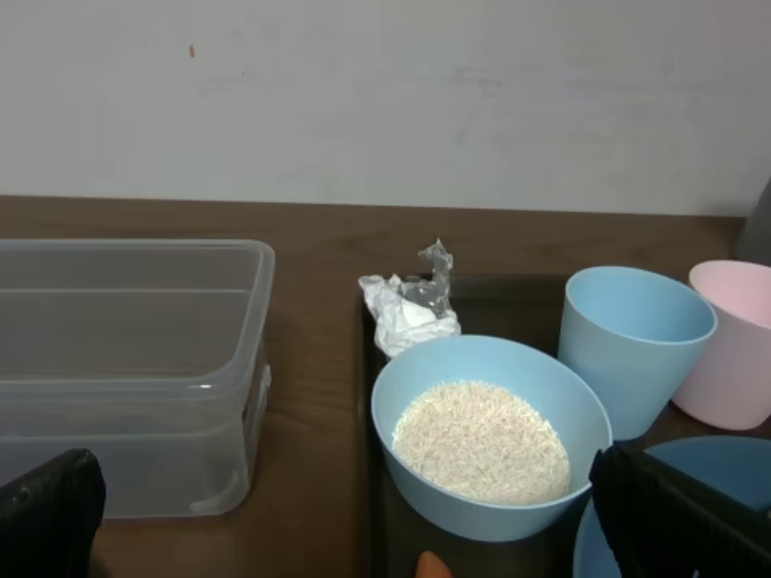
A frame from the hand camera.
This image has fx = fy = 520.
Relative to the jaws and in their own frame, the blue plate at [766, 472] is 198 mm right, 114 mm down and 112 mm forward.
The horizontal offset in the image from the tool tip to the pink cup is 219 mm right.
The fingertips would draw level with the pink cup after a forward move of 160 mm.
